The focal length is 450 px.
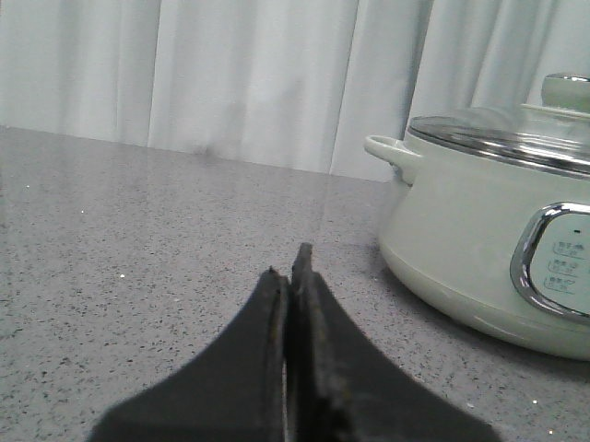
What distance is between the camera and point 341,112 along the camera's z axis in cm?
76.1

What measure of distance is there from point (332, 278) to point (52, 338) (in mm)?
216

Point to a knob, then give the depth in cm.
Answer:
(568, 89), 35.2 cm

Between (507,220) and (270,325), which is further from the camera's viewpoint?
(507,220)

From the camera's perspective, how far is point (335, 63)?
2.418ft

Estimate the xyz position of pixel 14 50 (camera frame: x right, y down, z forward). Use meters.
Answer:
(-0.454, -0.243, 0.734)

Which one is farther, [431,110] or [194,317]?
[431,110]

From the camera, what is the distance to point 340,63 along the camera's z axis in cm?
73.6

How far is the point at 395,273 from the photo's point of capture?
0.381 meters

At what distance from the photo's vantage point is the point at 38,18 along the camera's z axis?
71.8cm

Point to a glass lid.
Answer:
[503,130]

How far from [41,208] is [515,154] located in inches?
16.86

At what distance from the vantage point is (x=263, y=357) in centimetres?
7.1

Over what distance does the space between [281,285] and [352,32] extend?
2.227 ft

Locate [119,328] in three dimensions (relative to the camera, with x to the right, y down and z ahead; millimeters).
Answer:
(-109, 79, 281)

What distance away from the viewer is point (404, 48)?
0.735 meters

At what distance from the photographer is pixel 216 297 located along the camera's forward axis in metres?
0.333

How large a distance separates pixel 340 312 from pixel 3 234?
0.392 metres

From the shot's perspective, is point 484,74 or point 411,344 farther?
point 484,74

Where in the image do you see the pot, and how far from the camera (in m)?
(478, 249), 0.307 m
